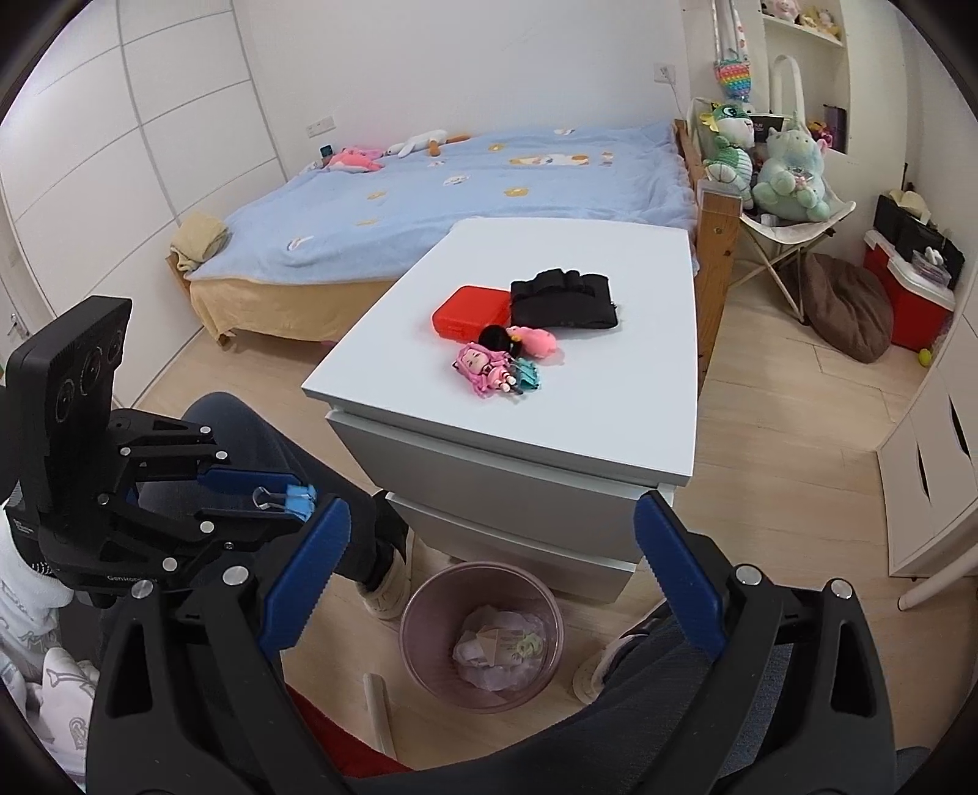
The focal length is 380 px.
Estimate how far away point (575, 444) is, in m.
0.244
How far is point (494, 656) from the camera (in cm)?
48.8
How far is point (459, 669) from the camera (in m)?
0.495
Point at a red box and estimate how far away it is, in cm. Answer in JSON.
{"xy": [470, 310], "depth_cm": 33.8}
